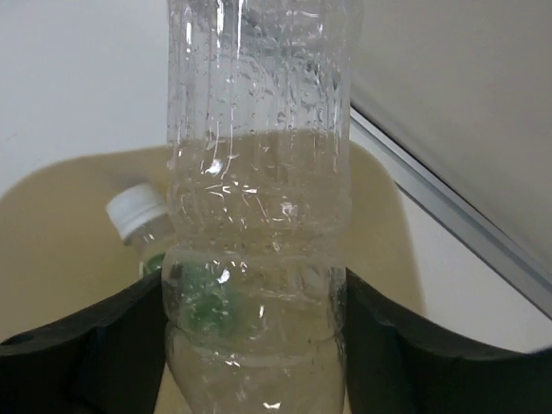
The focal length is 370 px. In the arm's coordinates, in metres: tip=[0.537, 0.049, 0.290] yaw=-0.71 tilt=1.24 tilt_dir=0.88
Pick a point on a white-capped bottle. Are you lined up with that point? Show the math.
White-capped bottle: at (138, 214)
Spot straight below the gripper: (254, 273)
Offset right in the picture ~ -0.063 m
Offset up in the picture ~ 0.038 m
Picture right, in the arm's axes = (cos(yaw), sin(yaw)) = (cos(-0.71), sin(-0.71)) = (0.758, -0.652)
Picture up, in the arm's axes = (-sin(yaw), cos(yaw)) = (0.652, 0.758)
Move = offset right * picture right + offset up * picture up = -0.063 * (0.758, -0.652) + 0.038 * (0.652, 0.758) = (-0.023, 0.070) m
Goal = tip + move = (0.537, 0.049) + (-0.023, 0.070) = (0.514, 0.119) m
Distance to move = sqrt((-0.023)**2 + 0.070**2) = 0.074 m
Lined up (within 0.02 m)? 0.074 >= 0.02, so no
